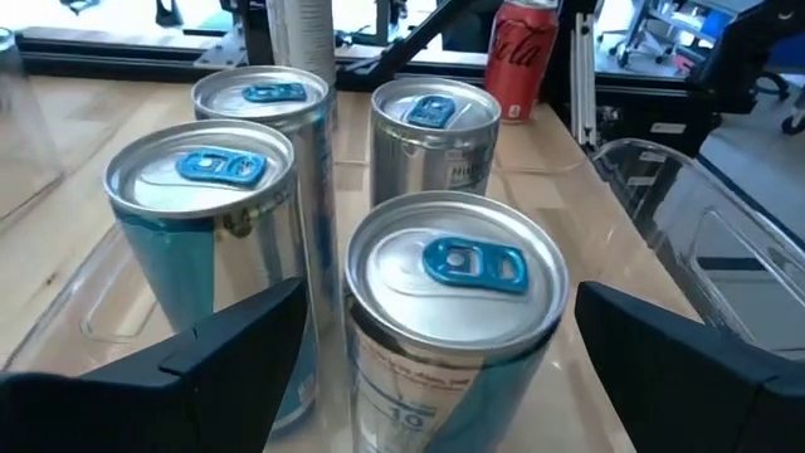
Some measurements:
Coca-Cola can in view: Y.
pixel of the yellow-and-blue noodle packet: Can't see any yellow-and-blue noodle packet.
